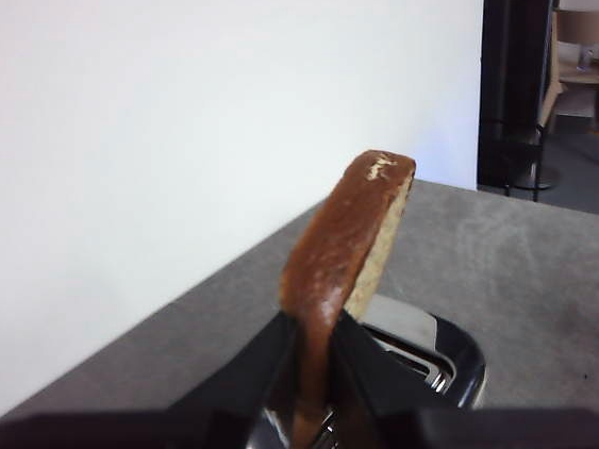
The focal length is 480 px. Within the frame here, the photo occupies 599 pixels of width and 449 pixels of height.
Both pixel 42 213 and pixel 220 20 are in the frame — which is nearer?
pixel 42 213

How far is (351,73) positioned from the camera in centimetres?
95.4

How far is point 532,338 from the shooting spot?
1.923ft

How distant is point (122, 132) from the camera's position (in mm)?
622

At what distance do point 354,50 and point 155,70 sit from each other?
0.450 metres

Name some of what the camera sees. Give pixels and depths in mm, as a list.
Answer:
- bread (347,240): 117 mm

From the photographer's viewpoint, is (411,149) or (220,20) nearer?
(220,20)

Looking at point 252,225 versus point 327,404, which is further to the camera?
point 252,225

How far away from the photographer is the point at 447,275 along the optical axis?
2.358 feet

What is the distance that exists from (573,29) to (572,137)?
87.6 cm

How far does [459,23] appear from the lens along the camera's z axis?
1253mm

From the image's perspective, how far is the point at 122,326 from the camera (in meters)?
0.702

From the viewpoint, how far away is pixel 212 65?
27.52 inches

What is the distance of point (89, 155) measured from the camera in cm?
59.8

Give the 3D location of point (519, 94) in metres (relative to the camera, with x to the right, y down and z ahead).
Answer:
(1.174, -0.696, 2.551)

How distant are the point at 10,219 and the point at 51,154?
3.35 inches

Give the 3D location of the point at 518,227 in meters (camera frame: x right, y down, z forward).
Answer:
(0.368, 0.004, 0.805)
